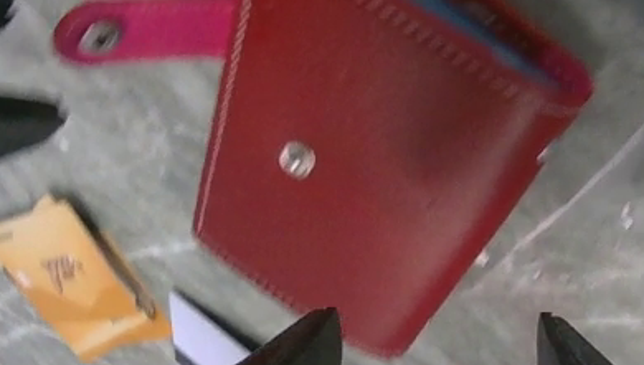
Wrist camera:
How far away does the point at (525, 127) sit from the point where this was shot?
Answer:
14.8 centimetres.
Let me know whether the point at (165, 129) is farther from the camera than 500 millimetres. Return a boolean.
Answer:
False
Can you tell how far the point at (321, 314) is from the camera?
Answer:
13.8 centimetres.
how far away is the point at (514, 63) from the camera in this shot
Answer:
14.6 centimetres.
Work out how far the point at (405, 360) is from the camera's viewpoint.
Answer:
23.4 centimetres.
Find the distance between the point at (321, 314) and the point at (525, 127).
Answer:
5.8 centimetres.
